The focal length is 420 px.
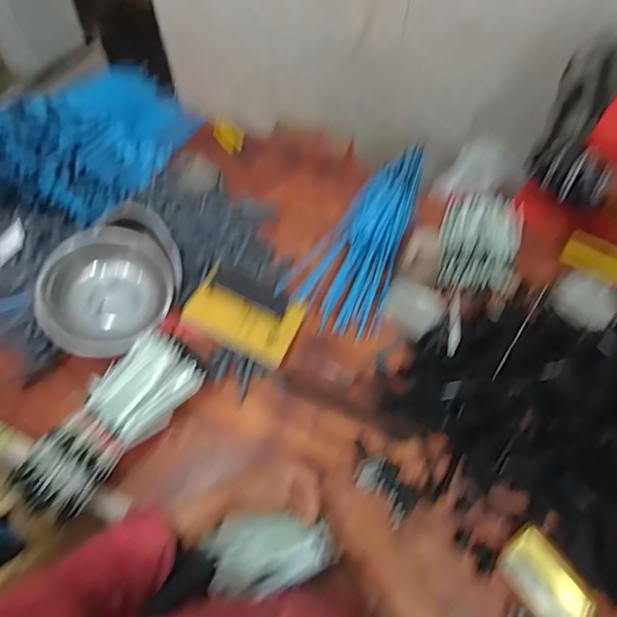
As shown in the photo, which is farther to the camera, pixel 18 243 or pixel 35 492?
pixel 18 243

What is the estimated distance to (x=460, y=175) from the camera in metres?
1.826

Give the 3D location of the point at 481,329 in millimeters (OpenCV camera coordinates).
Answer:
(362, 44, 872)

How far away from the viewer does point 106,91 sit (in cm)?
121.8

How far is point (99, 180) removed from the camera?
1.029 meters

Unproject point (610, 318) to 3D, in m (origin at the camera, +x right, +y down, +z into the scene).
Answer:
(0.646, 0.022, 0.892)

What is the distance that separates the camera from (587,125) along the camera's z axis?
3.761ft

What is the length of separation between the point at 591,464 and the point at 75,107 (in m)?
1.417

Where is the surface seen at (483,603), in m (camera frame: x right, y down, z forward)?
(0.269, 0.453, 0.640)

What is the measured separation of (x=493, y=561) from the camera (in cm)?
66.4

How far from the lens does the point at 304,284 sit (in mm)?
873

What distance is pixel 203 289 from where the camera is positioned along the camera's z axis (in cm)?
83.8

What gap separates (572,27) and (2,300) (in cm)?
191.0

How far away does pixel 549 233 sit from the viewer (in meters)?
1.256

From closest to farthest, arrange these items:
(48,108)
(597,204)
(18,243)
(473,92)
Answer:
(18,243), (48,108), (597,204), (473,92)

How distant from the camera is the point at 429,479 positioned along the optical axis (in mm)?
722

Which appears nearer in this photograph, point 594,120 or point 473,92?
point 594,120

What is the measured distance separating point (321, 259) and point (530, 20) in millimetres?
1378

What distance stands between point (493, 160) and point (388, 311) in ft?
3.931

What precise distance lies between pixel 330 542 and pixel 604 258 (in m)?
0.910

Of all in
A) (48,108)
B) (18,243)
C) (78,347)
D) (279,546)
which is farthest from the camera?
(48,108)

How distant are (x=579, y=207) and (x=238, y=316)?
3.332ft

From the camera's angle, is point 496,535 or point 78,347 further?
point 78,347
